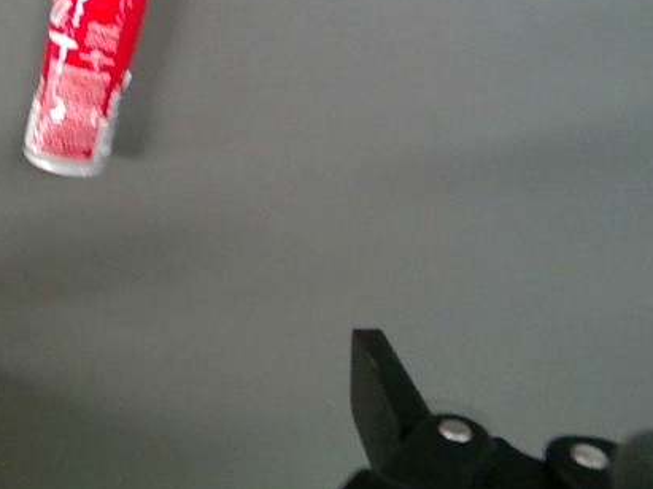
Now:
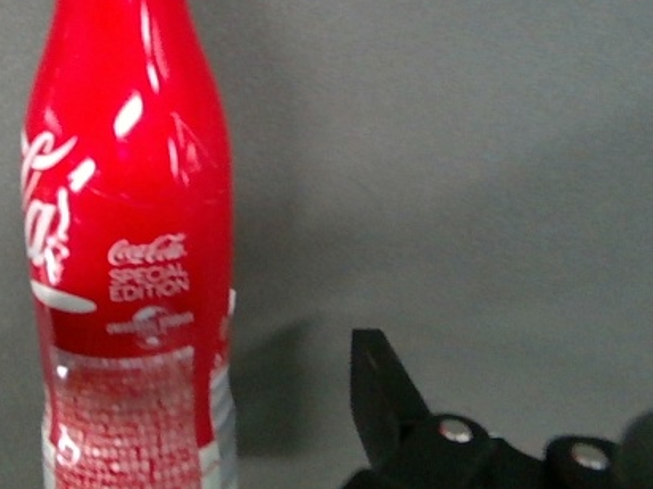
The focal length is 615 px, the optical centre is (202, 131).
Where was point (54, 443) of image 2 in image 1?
[41, 101]
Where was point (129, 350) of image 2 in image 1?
[85, 66]
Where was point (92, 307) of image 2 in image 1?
[76, 46]
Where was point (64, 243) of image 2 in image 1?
[71, 18]
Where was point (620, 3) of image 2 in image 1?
out of view
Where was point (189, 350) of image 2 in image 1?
[108, 76]
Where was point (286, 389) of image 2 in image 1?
[141, 127]
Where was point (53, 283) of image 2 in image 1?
[61, 33]
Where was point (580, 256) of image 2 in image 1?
[284, 100]
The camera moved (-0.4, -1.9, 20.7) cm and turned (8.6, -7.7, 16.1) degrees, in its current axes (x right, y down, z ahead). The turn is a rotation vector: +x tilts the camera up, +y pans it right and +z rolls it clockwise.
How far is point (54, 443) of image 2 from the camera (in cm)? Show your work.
Same point in image 1: (41, 101)
Lens distortion: small
Corrected for the turn = (41, 101) rotated by (-8.6, 7.7, -16.1) degrees = (136, 226)
Parallax in y = 226 − 443 = -217 px
Pixels from centre = 226 − 131 = 95 px
Depth = (focal length × move down − pixels from centre × move ahead) ÷ parallax = (615 × (-1.9) − 95 × 20.7) ÷ (-217) = (-1168.5 − 1966.5) ÷ (-217) = -3135 ÷ (-217) = 14.4 cm
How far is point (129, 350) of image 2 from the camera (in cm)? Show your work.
Same point in image 1: (85, 66)
Lens distortion: small
Corrected for the turn = (85, 66) rotated by (-8.6, 7.7, -16.1) degrees = (168, 181)
Parallax in y = 181 − 350 = -169 px
Pixels from centre = 181 − 131 = 50 px
Depth = (focal length × move down − pixels from centre × move ahead) ÷ parallax = (615 × (-1.9) − 50 × 20.7) ÷ (-169) = (-1168.5 − 1035) ÷ (-169) = -2203.5 ÷ (-169) = 13.0 cm
